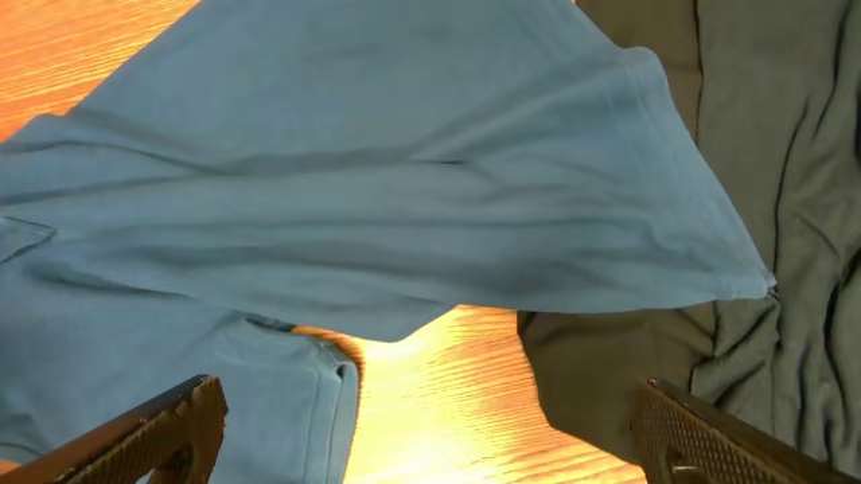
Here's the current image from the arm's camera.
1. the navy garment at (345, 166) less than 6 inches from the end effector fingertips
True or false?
false
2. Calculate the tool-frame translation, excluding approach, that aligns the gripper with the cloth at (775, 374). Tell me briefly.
Move 9.3 inches right and 5.3 inches down.
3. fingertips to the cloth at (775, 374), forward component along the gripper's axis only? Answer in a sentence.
The axial distance from the jaws to the cloth at (775, 374) is 6.3 inches.
